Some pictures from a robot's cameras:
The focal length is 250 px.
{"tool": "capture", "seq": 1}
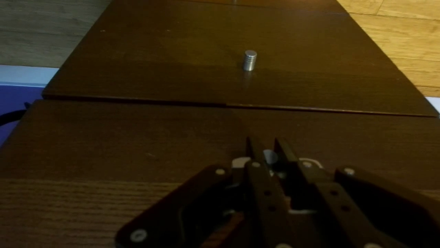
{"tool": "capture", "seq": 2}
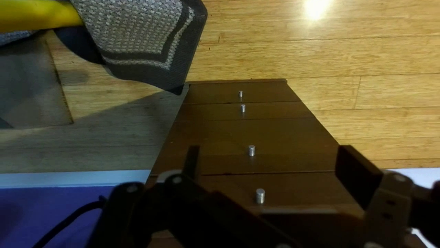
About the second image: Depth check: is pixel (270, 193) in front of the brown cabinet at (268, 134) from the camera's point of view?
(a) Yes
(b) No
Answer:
(a) Yes
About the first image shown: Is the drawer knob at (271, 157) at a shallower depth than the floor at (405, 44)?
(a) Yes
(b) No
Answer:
(a) Yes
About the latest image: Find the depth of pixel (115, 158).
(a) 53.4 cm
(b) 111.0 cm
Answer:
(b) 111.0 cm
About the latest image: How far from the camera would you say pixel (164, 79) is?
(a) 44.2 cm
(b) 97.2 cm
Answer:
(b) 97.2 cm
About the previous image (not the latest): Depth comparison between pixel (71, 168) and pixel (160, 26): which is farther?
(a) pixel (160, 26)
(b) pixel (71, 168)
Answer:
(a) pixel (160, 26)
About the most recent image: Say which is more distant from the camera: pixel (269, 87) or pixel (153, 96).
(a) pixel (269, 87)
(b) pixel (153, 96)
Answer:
(b) pixel (153, 96)
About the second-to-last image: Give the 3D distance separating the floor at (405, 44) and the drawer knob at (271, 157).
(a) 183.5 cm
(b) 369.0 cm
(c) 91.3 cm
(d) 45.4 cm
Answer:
(c) 91.3 cm
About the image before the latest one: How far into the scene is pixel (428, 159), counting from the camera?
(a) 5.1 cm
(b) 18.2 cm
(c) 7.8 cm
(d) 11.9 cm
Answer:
(b) 18.2 cm
